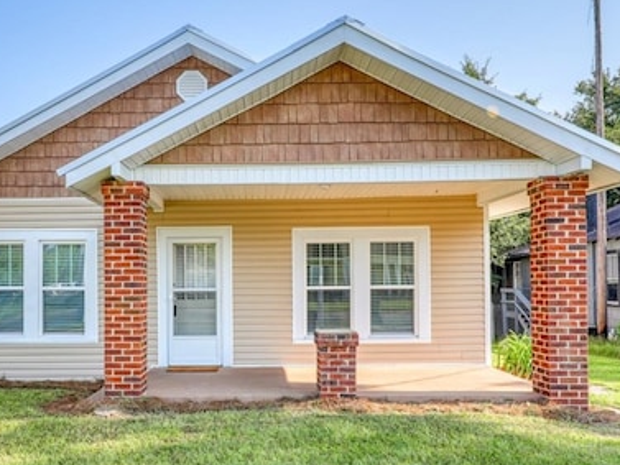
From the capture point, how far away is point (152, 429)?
5273mm

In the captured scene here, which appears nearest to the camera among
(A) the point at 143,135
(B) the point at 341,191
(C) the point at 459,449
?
(C) the point at 459,449

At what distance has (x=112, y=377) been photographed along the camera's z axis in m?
6.25

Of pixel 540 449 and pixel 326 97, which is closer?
pixel 540 449

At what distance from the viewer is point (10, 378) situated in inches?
325

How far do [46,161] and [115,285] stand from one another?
3481 millimetres

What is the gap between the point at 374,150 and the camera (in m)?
6.66

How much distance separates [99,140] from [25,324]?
3187 mm

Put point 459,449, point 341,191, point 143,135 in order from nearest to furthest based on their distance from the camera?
1. point 459,449
2. point 143,135
3. point 341,191

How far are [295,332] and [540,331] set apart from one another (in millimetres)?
3684

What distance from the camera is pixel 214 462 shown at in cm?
437

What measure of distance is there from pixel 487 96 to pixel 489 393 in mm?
3497

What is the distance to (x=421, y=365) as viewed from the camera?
359 inches

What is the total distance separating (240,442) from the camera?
491 cm

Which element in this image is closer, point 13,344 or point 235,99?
point 235,99

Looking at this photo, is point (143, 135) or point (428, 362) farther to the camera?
point (428, 362)

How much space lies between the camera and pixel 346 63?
265 inches

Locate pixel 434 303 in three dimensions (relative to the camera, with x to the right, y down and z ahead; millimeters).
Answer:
(1992, 1161, 9318)

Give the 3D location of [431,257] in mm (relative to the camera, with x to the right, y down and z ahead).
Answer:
(1935, 417, 9373)

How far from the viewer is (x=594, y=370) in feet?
35.6

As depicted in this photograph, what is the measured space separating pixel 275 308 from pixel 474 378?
3146mm

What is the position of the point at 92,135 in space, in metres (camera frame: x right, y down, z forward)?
(-3.48, -1.56, 8.74)

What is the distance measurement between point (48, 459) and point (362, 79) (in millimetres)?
5173
